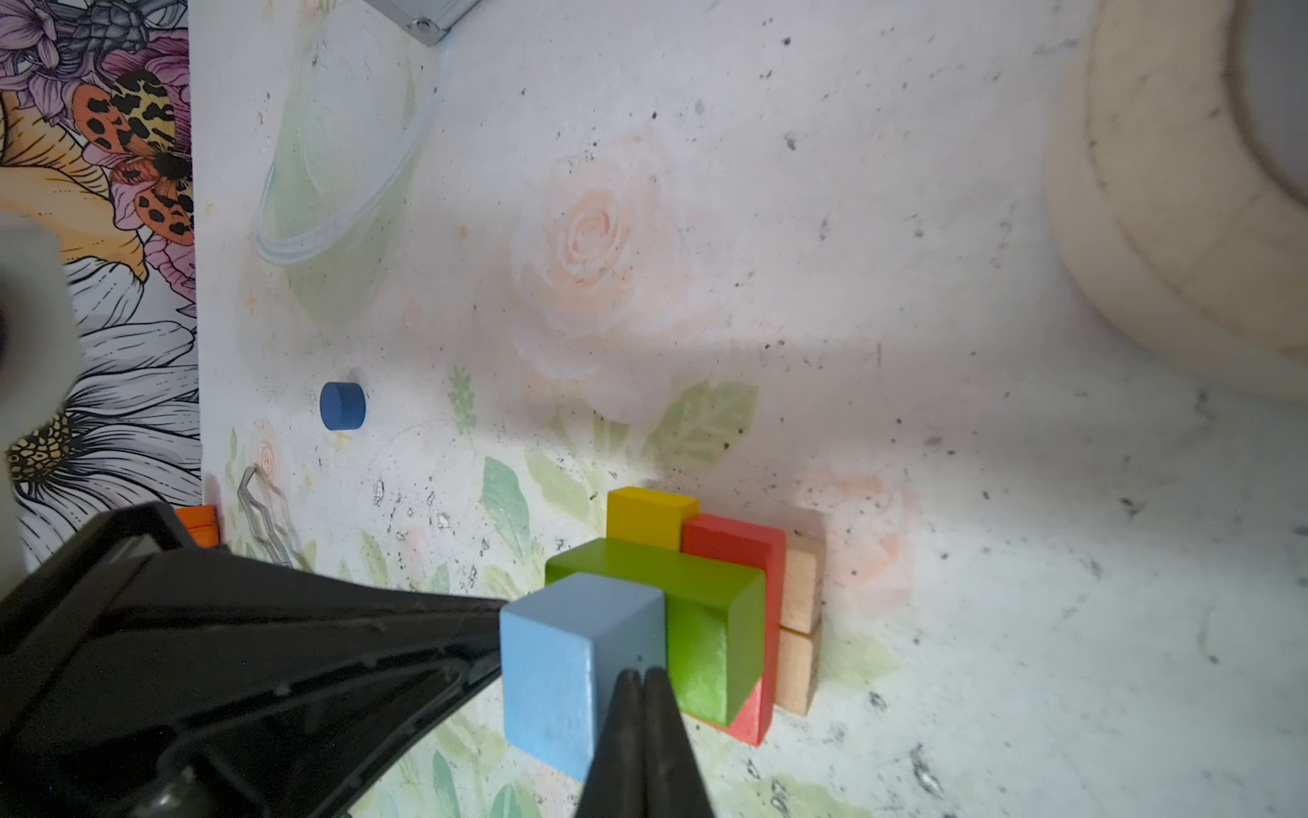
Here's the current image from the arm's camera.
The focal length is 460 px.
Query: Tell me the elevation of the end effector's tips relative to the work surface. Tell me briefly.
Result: The tool tip's height over the work surface is 8.4cm.
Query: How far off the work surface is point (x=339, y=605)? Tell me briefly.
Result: Point (x=339, y=605) is 11.1cm above the work surface.
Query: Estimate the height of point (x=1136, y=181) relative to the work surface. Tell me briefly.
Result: Point (x=1136, y=181) is 3.6cm above the work surface.
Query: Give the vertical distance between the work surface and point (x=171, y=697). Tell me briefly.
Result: Relative to the work surface, the height of point (x=171, y=697) is 13.9cm.
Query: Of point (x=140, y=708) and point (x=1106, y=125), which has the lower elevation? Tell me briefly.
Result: The one that's lower is point (x=1106, y=125).
